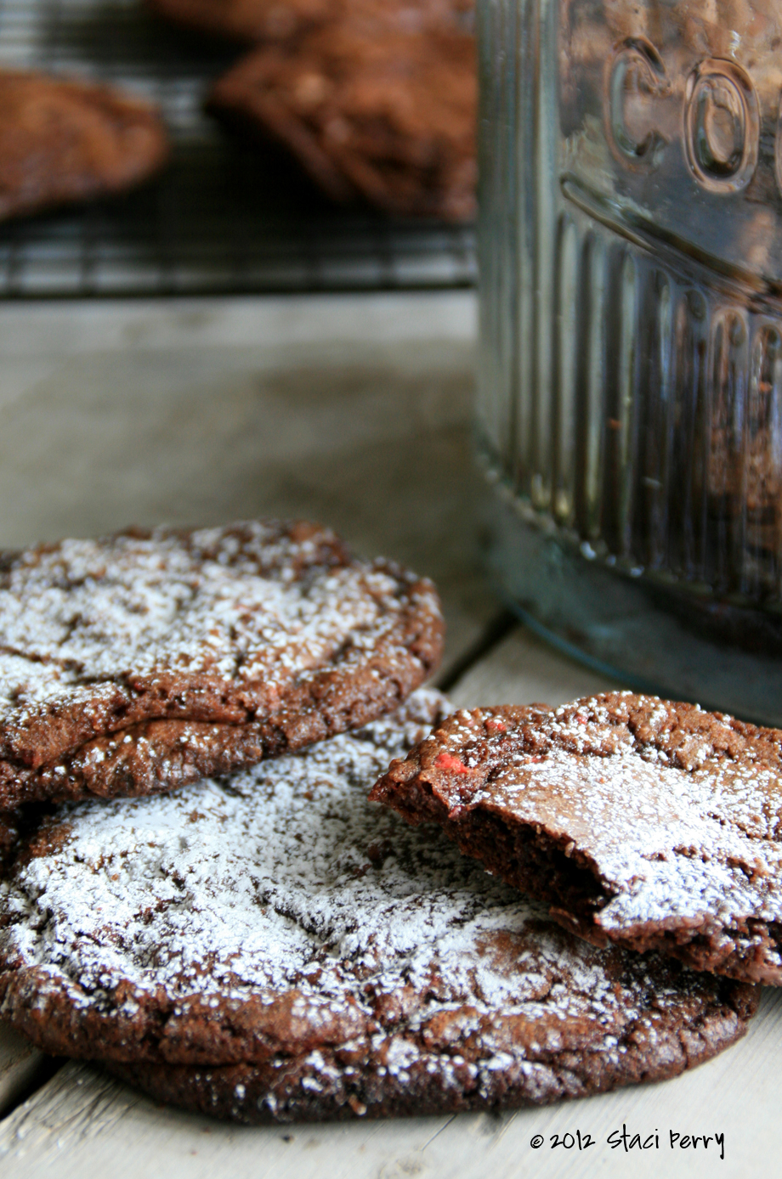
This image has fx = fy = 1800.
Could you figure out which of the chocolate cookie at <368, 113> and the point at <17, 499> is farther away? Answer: the chocolate cookie at <368, 113>
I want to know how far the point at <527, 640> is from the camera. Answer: 35.9 cm
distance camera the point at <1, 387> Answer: 46.4 cm
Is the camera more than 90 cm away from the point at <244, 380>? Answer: no
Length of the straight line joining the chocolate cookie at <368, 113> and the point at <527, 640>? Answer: 23.1 cm
